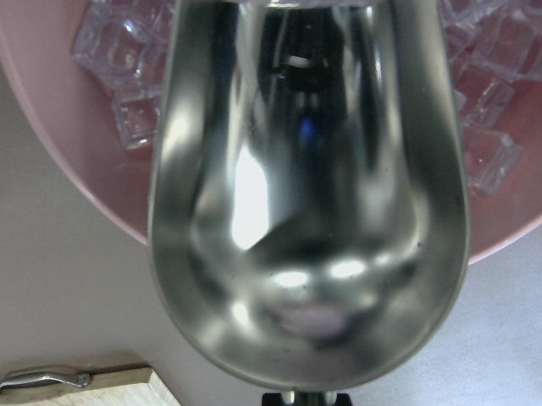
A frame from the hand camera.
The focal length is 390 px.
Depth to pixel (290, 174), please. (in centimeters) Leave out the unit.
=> 13.6
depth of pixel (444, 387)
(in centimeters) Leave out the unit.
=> 37.5
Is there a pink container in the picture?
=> Yes, there is.
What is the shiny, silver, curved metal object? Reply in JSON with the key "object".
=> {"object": "scoop"}
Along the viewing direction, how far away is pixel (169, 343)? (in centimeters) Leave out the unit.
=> 34.7
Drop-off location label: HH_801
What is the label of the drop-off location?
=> HH_801
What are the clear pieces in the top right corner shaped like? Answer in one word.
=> cubes
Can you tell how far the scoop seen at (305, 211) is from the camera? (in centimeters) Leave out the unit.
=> 13.6
